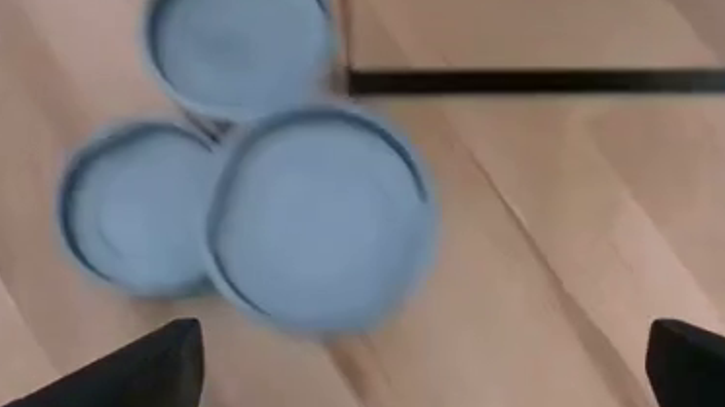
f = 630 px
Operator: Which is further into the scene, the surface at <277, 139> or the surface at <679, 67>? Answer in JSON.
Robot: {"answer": "surface at <679, 67>"}
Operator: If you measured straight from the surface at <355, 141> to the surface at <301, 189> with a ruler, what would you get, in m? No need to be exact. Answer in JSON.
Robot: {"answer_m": 0.02}
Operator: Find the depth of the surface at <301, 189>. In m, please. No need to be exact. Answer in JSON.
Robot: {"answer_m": 0.18}
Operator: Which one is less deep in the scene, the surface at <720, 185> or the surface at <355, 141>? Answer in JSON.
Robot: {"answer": "surface at <355, 141>"}
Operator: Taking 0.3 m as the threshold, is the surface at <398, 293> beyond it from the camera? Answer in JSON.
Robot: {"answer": false}
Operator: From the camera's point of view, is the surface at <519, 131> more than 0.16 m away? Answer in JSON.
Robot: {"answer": true}
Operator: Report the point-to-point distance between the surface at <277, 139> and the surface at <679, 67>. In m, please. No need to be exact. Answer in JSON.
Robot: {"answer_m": 0.19}
